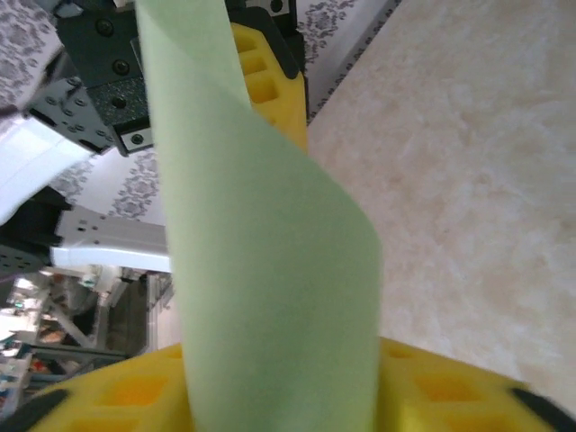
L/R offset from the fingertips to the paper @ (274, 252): left by 3 mm
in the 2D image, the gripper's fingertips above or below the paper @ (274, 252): below
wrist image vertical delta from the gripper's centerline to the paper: up by 43 mm
